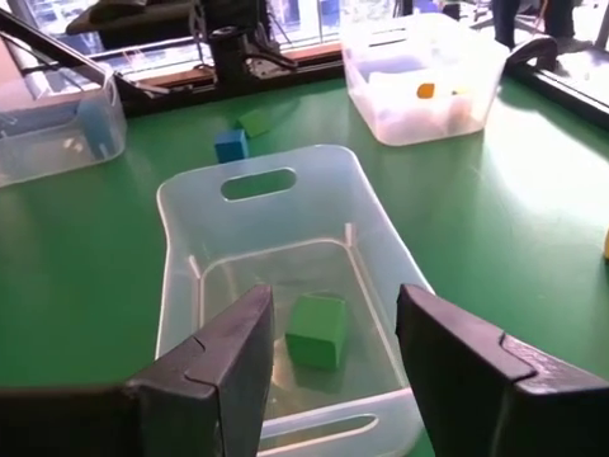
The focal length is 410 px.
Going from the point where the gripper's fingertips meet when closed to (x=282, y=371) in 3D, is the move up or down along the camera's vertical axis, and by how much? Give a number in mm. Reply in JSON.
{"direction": "down", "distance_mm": 68}

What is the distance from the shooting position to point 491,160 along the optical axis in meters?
0.41

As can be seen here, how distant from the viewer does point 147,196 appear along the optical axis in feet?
1.41

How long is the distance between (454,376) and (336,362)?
17.6cm

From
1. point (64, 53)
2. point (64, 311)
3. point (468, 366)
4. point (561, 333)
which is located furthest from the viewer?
point (64, 53)

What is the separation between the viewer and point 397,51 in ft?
1.80

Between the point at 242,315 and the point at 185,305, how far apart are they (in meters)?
0.20

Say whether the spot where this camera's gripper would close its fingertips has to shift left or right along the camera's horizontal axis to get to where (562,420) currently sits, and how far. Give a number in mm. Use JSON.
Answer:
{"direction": "right", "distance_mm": 20}

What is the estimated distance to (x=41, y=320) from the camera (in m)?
0.31

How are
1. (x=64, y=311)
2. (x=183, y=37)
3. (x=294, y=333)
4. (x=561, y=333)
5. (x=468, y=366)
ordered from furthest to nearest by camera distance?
(x=183, y=37), (x=64, y=311), (x=561, y=333), (x=294, y=333), (x=468, y=366)

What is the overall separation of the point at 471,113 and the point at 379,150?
101 millimetres

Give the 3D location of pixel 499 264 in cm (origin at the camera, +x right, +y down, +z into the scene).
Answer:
(14.2, 2.6, 30.3)

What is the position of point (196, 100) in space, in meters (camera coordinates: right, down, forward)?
(-0.159, -0.187, 0.607)

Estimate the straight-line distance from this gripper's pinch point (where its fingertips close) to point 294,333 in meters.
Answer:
0.13

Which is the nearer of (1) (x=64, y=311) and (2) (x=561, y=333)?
(2) (x=561, y=333)

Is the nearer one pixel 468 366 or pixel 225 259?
pixel 468 366

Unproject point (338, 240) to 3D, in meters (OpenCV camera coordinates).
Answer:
(0.027, 0.010, 0.335)

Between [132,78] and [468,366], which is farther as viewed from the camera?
[132,78]

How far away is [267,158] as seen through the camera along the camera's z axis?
30.1 cm

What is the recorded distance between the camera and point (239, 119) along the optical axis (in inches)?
21.60

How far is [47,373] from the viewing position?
0.891 ft

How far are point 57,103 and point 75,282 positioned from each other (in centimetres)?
35.2

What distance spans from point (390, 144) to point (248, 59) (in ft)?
0.96

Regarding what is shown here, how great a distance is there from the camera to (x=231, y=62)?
0.59 meters

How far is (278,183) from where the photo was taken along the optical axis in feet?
1.05

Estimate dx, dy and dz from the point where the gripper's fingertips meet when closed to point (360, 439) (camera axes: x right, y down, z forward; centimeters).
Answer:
(1.4, 7.1, 6.6)

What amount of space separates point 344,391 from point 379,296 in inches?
2.67
